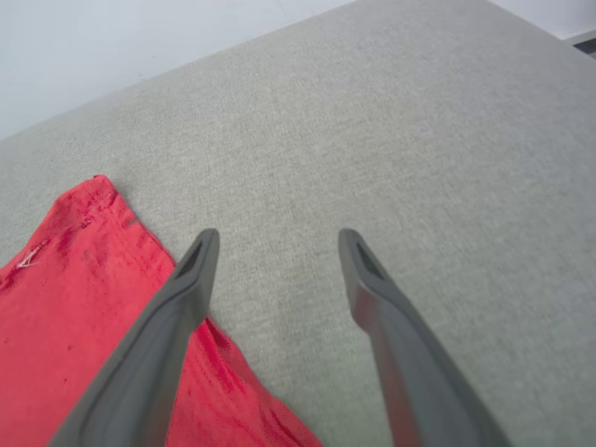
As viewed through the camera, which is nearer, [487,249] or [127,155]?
[487,249]

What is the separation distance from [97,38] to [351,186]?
0.520 meters

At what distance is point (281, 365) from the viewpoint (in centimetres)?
15.4

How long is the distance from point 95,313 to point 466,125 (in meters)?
0.272

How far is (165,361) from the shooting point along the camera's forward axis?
63mm

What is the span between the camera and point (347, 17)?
1.119ft

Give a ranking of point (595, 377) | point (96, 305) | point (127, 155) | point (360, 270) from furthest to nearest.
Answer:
point (127, 155)
point (96, 305)
point (595, 377)
point (360, 270)

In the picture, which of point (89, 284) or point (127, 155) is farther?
point (127, 155)

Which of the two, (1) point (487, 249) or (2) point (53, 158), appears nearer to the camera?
(1) point (487, 249)

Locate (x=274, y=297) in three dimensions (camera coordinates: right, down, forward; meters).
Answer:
(-0.014, 0.042, 0.171)

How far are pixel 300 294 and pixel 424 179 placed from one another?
0.106 m

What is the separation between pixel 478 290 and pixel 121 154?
0.953 ft

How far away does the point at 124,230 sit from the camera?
8.07 inches

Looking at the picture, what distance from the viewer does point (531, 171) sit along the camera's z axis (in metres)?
0.187

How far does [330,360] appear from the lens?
152mm

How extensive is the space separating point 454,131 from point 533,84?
0.078 metres

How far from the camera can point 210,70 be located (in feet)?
1.103

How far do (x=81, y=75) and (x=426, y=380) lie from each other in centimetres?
65.2

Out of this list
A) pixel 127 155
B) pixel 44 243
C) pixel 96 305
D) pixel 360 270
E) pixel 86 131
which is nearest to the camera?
pixel 360 270

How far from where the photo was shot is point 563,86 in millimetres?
220

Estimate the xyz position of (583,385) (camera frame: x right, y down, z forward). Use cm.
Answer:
(12.3, 7.0, 13.3)

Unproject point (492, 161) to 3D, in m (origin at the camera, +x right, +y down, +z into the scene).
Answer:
(0.121, -0.039, 0.194)

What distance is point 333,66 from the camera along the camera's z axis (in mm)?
280
